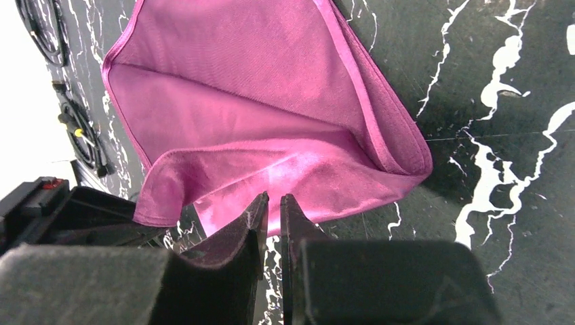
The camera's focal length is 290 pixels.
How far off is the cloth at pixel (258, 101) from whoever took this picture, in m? Roughly 0.216 m from the viewpoint.
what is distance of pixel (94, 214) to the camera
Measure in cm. The camera is 21.7 cm from pixel (94, 214).
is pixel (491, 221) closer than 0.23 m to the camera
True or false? true
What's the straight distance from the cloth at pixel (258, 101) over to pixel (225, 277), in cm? 17.1 cm or so.
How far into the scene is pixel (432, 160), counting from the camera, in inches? The depth is 6.0 in.
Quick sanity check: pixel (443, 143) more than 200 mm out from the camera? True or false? false
